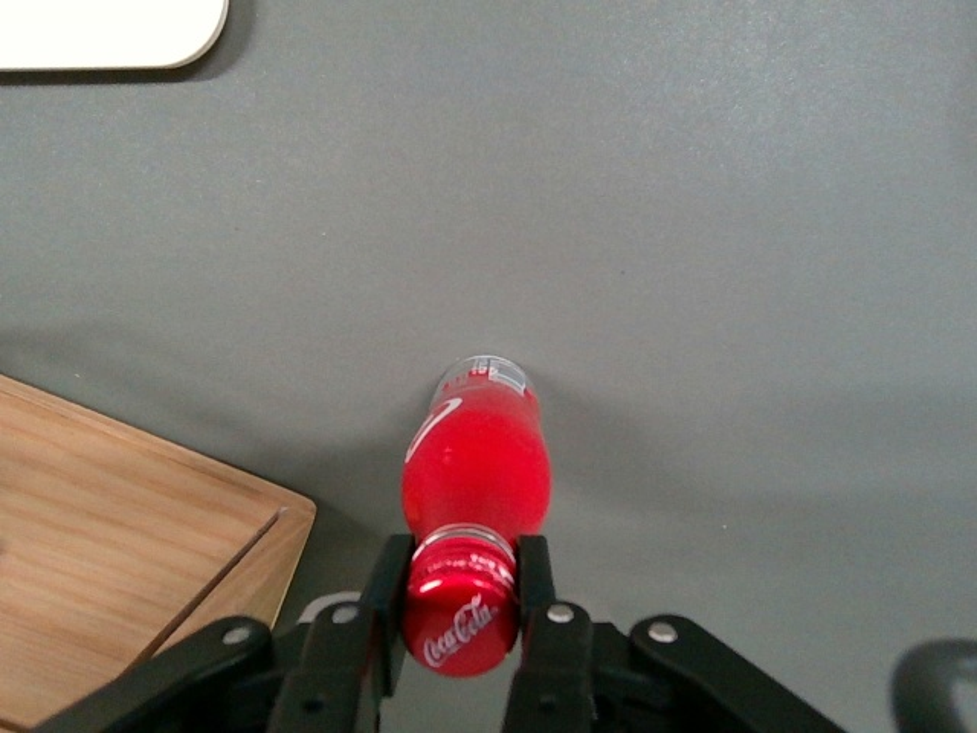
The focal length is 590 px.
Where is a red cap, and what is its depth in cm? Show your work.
Pixel: (460, 622)
Endpoints: (460, 526), (460, 675)
Size in the image = 675 − 526 = 149 px
Real size ≈ 3.2 cm
Depth = focal length × real size / size in the image = 590 × 3.2 / 149 = 12.7 cm
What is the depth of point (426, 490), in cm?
17.5
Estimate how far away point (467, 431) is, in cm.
19.1
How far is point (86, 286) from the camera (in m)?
0.296
